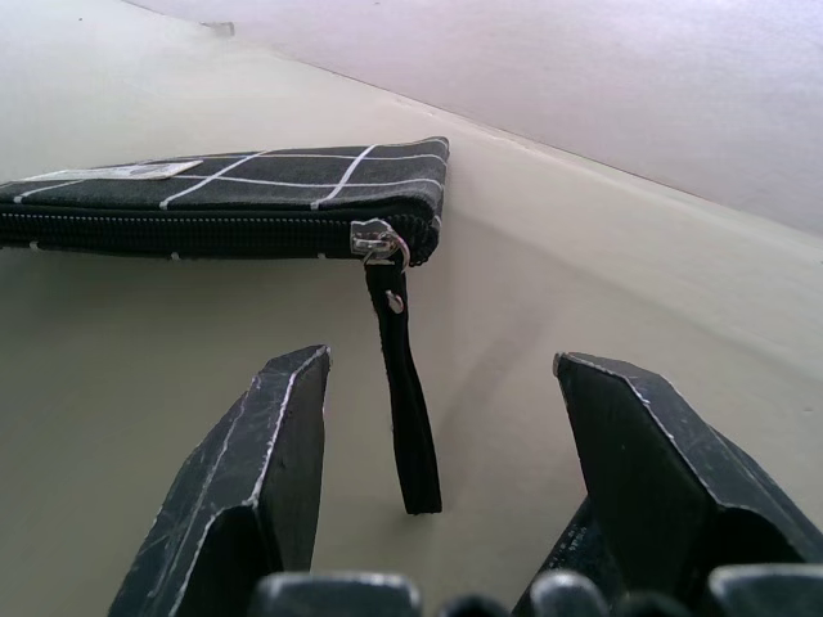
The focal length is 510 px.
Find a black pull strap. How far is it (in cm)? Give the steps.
Location: (416, 456)
Endpoints: (384, 265), (424, 511)
Apparent size = √((424 - 384)² + (511 - 265)²) = 249 px
True size ≈ 5.5 cm
Distance = focal length · true size / apparent size = 510 · 5.5 / 249 = 11.3 cm
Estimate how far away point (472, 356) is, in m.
0.141
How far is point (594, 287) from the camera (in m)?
0.159
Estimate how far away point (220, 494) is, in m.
0.058
